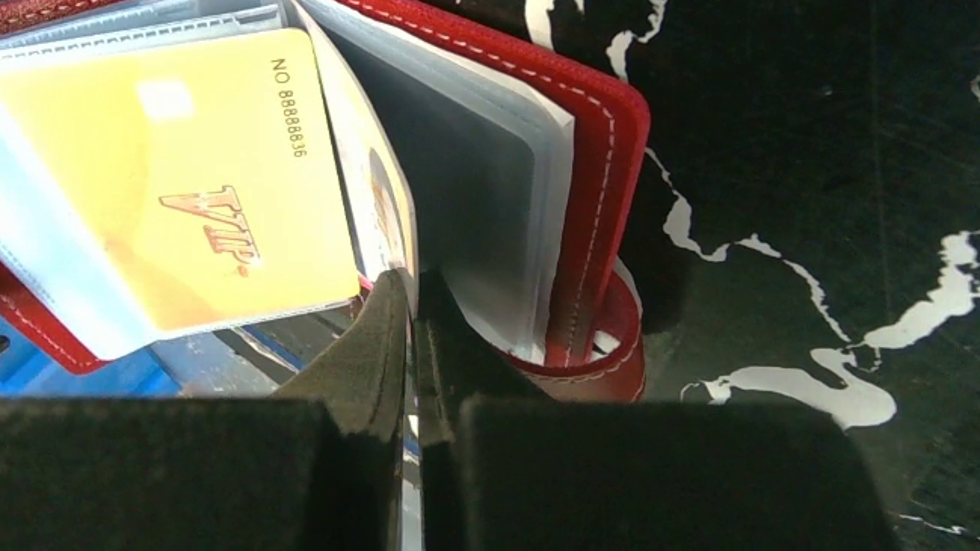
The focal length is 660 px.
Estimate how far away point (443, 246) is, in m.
0.135
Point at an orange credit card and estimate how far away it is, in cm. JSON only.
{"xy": [178, 136], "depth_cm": 12.6}
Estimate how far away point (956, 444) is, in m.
0.097
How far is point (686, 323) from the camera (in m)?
0.117
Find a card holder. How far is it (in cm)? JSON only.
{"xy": [592, 301], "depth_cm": 11.3}
